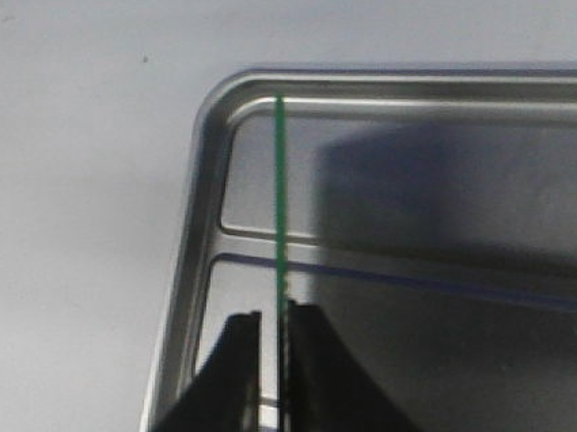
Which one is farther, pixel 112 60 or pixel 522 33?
pixel 112 60

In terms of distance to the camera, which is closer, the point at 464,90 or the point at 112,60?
the point at 464,90

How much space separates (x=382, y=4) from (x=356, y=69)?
2.5 centimetres

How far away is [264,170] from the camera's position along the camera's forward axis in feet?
0.65

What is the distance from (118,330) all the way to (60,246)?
3.7cm

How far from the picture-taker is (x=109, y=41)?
0.23 meters

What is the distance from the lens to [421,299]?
0.575ft

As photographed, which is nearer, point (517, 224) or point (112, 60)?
point (517, 224)

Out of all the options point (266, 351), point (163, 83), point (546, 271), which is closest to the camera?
point (546, 271)

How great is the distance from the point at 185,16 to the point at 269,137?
0.06m

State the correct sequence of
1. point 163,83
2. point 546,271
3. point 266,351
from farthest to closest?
point 163,83 > point 266,351 > point 546,271

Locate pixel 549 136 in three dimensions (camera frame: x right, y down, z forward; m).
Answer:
(0.065, -0.020, 0.171)

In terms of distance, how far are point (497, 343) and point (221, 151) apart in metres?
0.09

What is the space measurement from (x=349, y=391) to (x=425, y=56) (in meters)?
0.12

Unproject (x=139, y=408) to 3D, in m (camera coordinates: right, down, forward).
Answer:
(-0.045, 0.057, 0.202)

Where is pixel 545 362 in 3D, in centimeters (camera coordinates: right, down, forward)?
(6.0, 3.4, 16.4)

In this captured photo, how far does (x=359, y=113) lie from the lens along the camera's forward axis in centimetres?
18.9

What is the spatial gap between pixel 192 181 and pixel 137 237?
0.03 m

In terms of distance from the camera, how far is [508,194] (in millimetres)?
172

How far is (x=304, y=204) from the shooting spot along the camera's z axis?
0.626 ft

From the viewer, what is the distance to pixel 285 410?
0.12 meters

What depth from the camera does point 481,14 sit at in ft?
0.61

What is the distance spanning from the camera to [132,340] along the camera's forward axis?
8.14 inches
